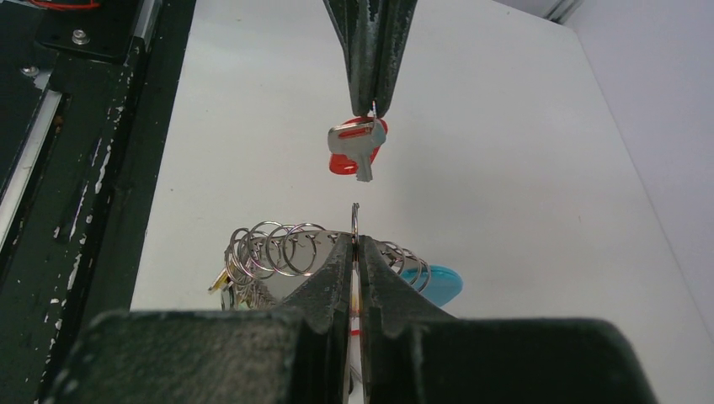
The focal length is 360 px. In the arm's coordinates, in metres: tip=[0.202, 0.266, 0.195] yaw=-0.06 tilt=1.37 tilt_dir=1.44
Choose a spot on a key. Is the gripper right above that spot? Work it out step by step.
Key: pixel (355, 138)
Going straight down, the gripper lands at: (286, 318)
Error right in the picture ≈ -0.007 m (measured in the arm's xy plane; from this camera angle, the point appears right of the landing spot)
Error up in the picture ≈ 0.037 m
Picture right, in the arm's axes = (cos(yaw), sin(yaw)) = (cos(-0.06), sin(-0.06)) = (0.998, -0.060)
Picture up, in the arm's axes = (-sin(yaw), cos(yaw)) = (0.060, 0.998)
Move = error right × picture right + error up × picture up = -0.007 × (0.998, -0.060) + 0.037 × (0.060, 0.998) = (-0.005, 0.037) m
Goal = tip + move = (0.202, 0.266) + (-0.005, 0.037) = (0.197, 0.303) m
Distance to move = √((-0.005)² + 0.037²) = 0.037 m
Lined up (within 0.02 m)? 0.037 ≥ 0.02, so no
